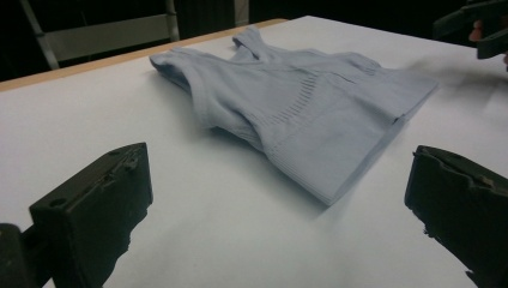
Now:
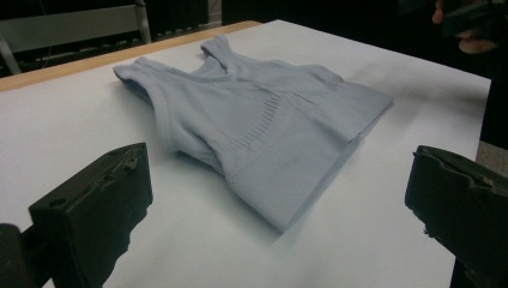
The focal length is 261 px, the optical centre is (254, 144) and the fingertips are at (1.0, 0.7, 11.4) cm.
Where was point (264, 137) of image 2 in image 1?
[303, 113]
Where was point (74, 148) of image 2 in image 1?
[113, 126]
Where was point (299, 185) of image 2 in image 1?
[343, 160]
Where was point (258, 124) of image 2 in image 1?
[295, 101]
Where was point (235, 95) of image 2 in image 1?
[270, 76]
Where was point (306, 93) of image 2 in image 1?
[343, 76]
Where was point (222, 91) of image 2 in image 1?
[257, 72]
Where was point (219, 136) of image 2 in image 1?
[256, 111]
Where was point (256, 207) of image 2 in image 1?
[299, 178]
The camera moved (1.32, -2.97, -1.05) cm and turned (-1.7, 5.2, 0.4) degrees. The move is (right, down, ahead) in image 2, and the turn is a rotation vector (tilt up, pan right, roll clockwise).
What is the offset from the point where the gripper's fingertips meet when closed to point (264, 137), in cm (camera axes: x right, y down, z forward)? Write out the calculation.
Match in image 1: (303, 113)
Lens distortion: small
Corrected for the turn = (303, 113) rotated by (1.7, -5.2, -0.4) degrees = (279, 105)
Parallax in y = 105 - 137 = -32 px
Pixels from centre = 105 - 144 = -39 px
Depth = (focal length · move down - pixels from centre · move ahead) / parallax = (261 · (-2.97) - (-39) · (-1.05)) / (-32) = (-775.17 - 40.95) / (-32) = -816.12 / (-32) = 25.5 cm
Right of the camera = (x - centre x) · depth / focal length = (264 - 254) · 25.5 / 261 = 1.0 cm
Down from the camera = (y - centre y) · depth / focal length = (137 - 144) · 25.5 / 261 = -0.7 cm
From the fingertips = (right, down, depth) - fingertips = (1.0, -0.7, 25.5) - (1.0, 0.7, 11.4) = (0.0, -1.4, 14.1) cm
Between the fingers? no
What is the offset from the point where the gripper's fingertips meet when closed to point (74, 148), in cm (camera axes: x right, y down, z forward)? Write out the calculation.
Match in image 1: (113, 126)
Lens distortion: small
Corrected for the turn = (113, 126) rotated by (1.7, -5.2, -0.4) degrees = (80, 118)
Parallax in y = 118 - 148 = -30 px
Pixels from centre = 118 - 144 = -26 px
Depth = (focal length · move down - pixels from centre · move ahead) / parallax = (261 · (-2.97) - (-26) · (-1.05)) / (-30) = (-775.17 - 27.3) / (-30) = -802.47 / (-30) = 26.7 cm
Right of the camera = (x - centre x) · depth / focal length = (74 - 254) · 26.7 / 261 = -18.4 cm
Down from the camera = (y - centre y) · depth / focal length = (148 - 144) · 26.7 / 261 = 0.4 cm
From the fingertips = (right, down, depth) - fingertips = (-18.4, 0.4, 26.7) - (1.0, 0.7, 11.4) = (-19.4, -0.3, 15.3) cm
Between the fingers? no
